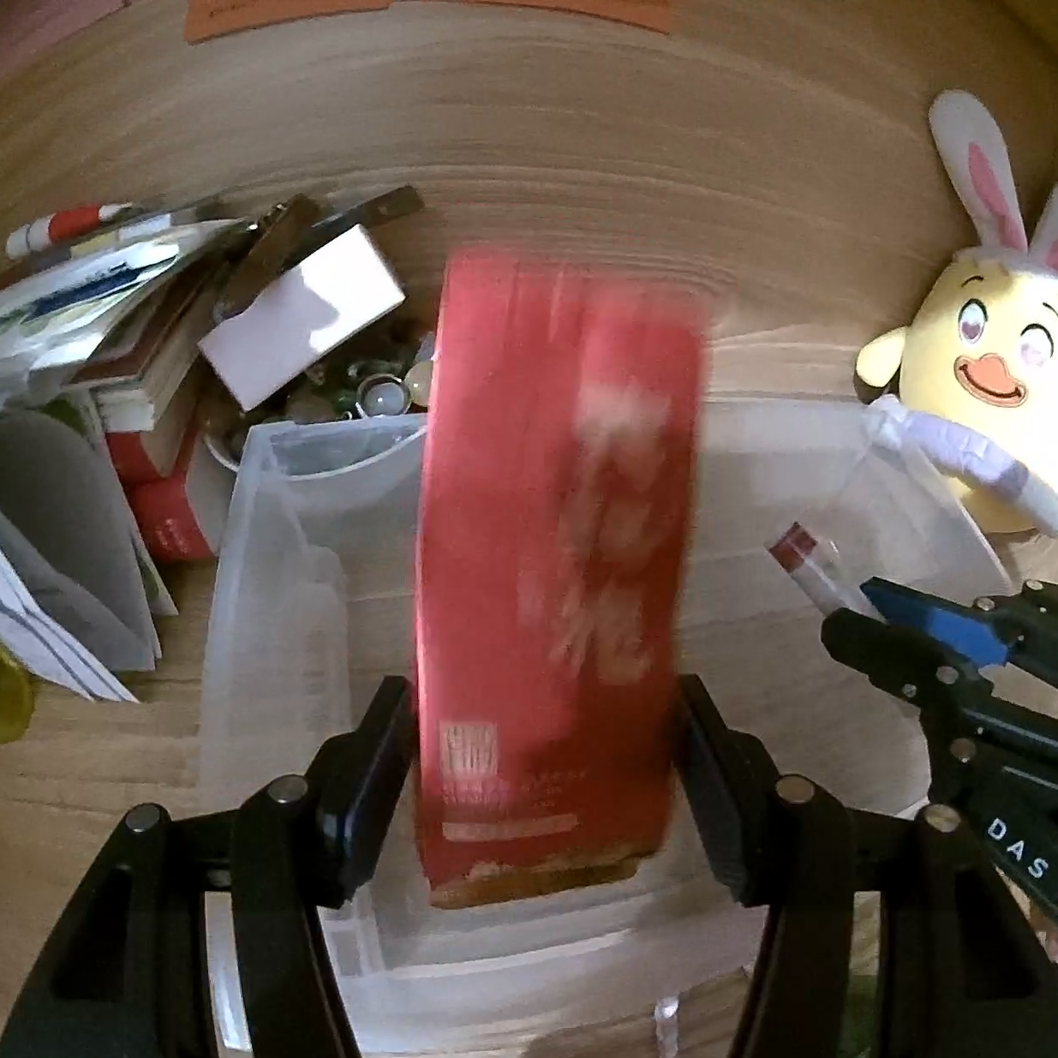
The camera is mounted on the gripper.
**How broad is the red packet at column 555, row 497 in metres?**
Approx. 0.05 m.

**distance camera the red packet at column 555, row 497
Measure in metres.**
Approx. 0.09 m.

